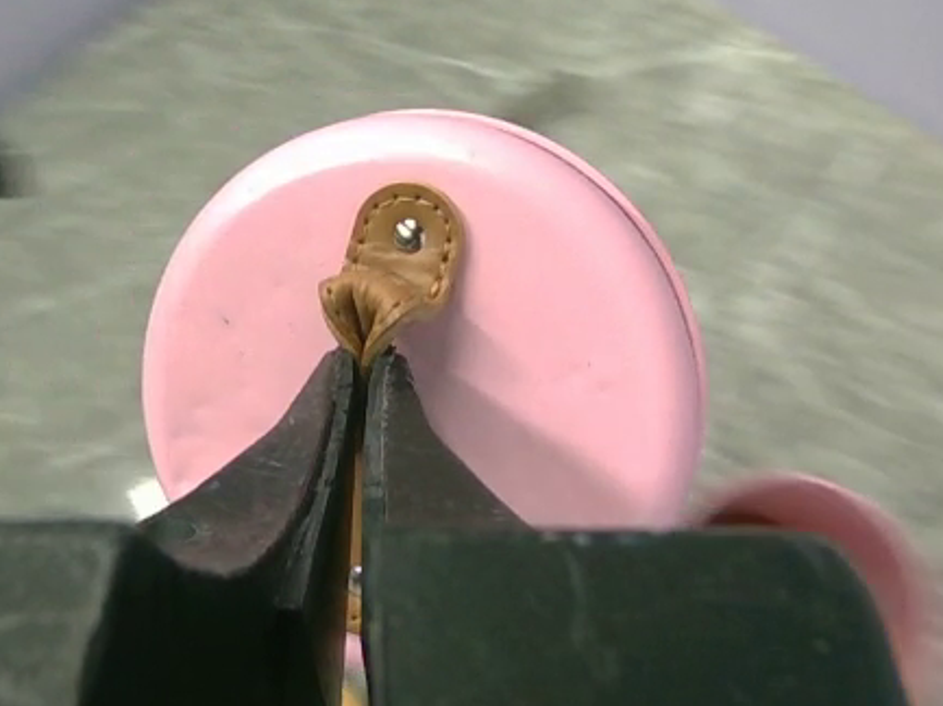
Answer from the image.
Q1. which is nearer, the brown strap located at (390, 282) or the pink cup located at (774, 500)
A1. brown strap

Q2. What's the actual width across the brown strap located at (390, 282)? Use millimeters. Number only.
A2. 20

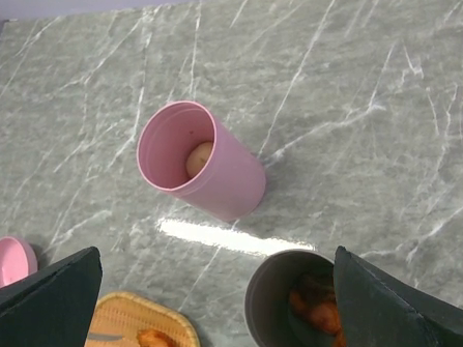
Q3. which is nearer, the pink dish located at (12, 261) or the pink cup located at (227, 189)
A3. pink cup

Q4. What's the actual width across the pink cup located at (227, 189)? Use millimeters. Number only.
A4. 95

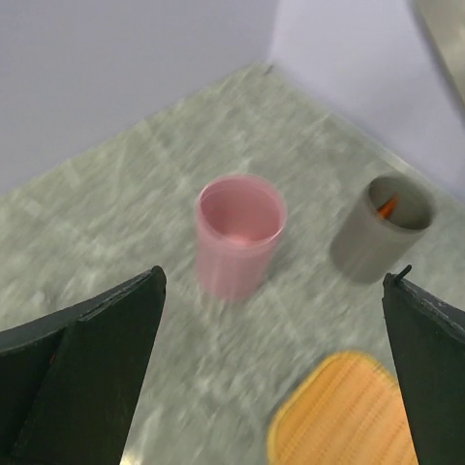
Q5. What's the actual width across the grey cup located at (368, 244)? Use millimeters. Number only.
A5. 99

